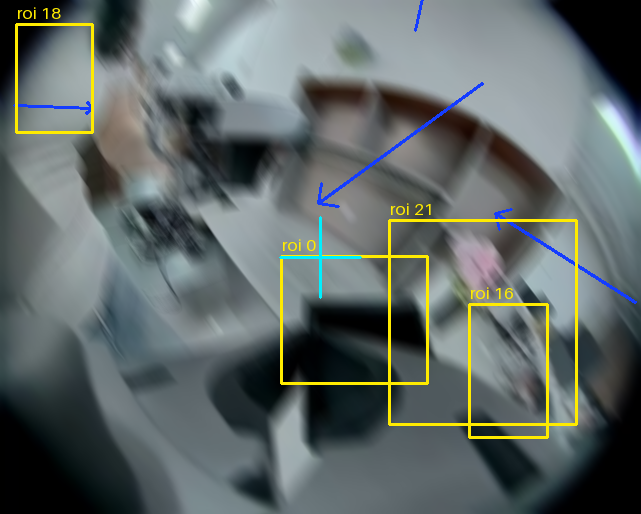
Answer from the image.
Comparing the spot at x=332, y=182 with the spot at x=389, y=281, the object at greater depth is the spot at x=332, y=182.
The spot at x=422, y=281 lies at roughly 19.5 in from the camera.
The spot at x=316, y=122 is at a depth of 21.2 in.
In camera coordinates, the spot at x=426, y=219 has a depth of 16.7 in.
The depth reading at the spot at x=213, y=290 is 34.8 in.
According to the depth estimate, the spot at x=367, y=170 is 19.1 in from the camera.
